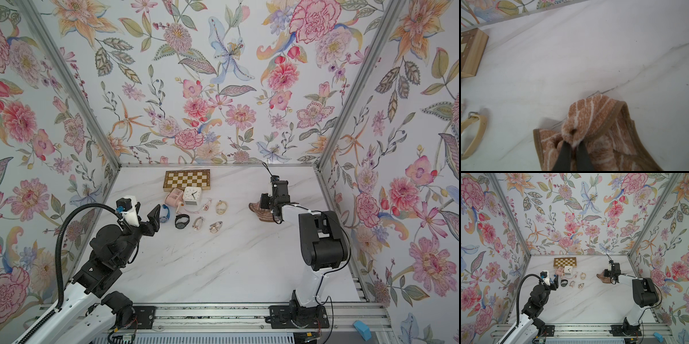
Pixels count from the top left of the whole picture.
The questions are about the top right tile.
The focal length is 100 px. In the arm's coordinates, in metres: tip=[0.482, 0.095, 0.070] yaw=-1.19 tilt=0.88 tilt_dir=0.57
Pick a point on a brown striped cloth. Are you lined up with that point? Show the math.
Brown striped cloth: at (594, 118)
Going straight down, the gripper lands at: (573, 136)
Gap right in the image: about 0.022 m
Gap up in the image: about 0.016 m
Image right, in the arm's axes = (cos(yaw), sin(yaw)) = (cos(-1.19), sin(-1.19)) = (0.372, -0.928)
Image up, in the arm's axes = (-sin(yaw), cos(yaw)) = (0.928, 0.372)
Move = gap right * image right + gap up * image up = 0.022 * (0.372, -0.928) + 0.016 * (0.928, 0.372) = (0.023, -0.014) m
New position = tip + move = (0.482, 0.095) + (0.023, -0.014) = (0.505, 0.081) m
Distance to move = sqrt(0.023^2 + (-0.014)^2) = 0.027 m
Lined up (within 0.02 m)? 0.027 >= 0.02, so no
